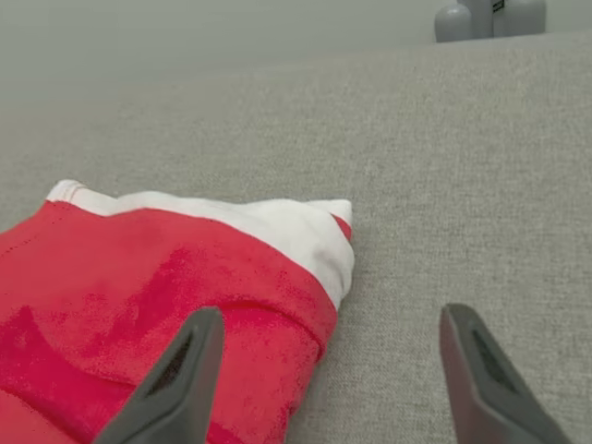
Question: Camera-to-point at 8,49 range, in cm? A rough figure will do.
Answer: 73

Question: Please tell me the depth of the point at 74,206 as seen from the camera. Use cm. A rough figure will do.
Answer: 23

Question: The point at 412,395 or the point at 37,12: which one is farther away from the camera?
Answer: point at 37,12

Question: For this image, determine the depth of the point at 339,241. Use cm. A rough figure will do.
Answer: 19

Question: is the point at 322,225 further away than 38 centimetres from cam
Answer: no

